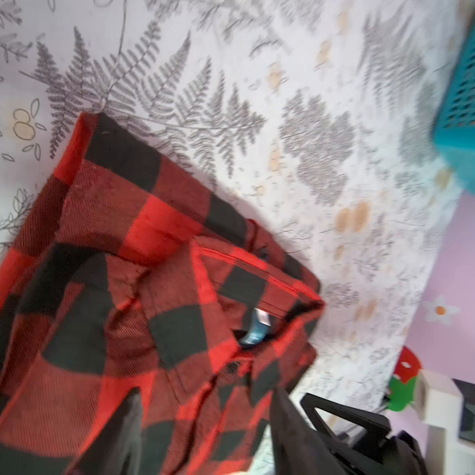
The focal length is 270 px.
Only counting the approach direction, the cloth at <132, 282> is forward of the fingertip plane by seven centimetres.
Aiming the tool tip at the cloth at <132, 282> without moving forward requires four centimetres left and zero centimetres up.
